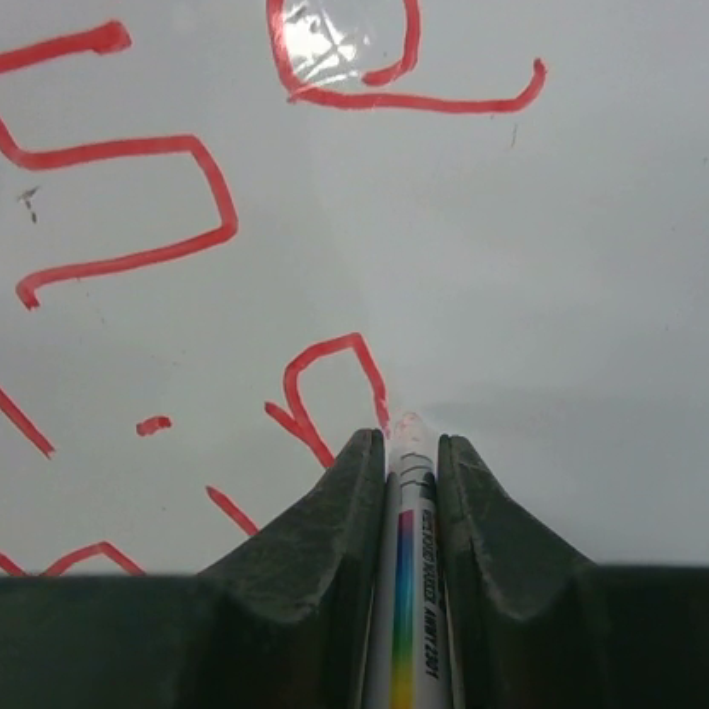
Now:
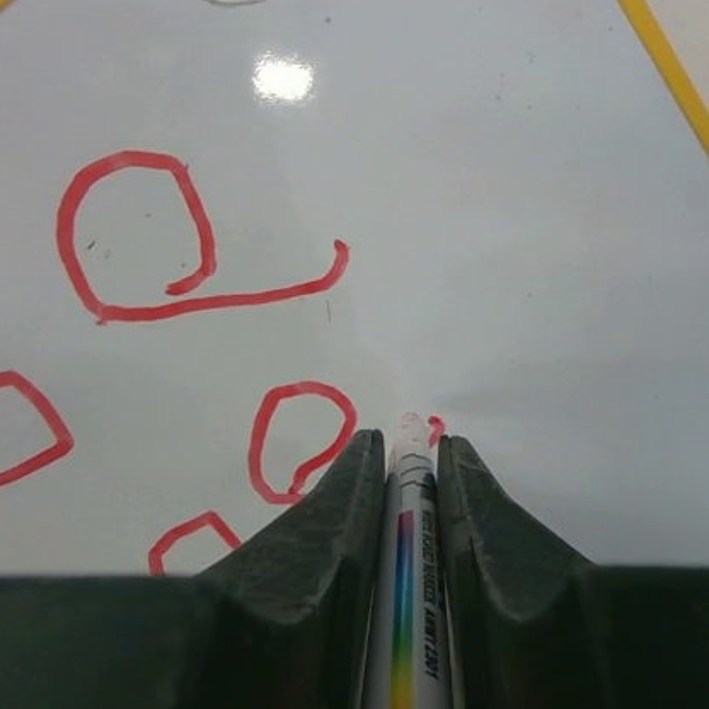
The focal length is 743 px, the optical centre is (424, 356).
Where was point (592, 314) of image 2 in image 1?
out of view
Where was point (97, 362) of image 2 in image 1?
[281, 142]
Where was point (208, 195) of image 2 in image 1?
out of view
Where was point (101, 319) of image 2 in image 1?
[293, 95]
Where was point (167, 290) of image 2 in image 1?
[364, 78]
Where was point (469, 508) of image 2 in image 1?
on the gripper
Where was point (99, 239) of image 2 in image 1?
[309, 5]
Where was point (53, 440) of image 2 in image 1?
[218, 222]
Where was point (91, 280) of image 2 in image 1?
[291, 55]
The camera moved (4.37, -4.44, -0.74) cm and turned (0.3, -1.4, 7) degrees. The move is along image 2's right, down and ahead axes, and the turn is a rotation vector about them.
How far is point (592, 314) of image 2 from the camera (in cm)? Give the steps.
Match in image 1: out of view, so can't triangulate
Estimated depth ≈ 20.7 cm
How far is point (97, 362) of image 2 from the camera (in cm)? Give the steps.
Match in image 1: (281, 142)
Lens distortion: small
With the camera's turn undone = (281, 142) rotated by (-0.3, 1.4, -7) degrees = (275, 165)
Disparity in y = 165 - 362 = -197 px
Pixels from centre = 165 - 356 = -191 px
Depth = (focal length · move down - pixels from centre · move ahead) / disparity = (743 · (-4.44) - (-191) · (-0.74)) / (-197) = (-3298.92 - 141.34) / (-197) = -3440.26 / (-197) = 17.5 cm
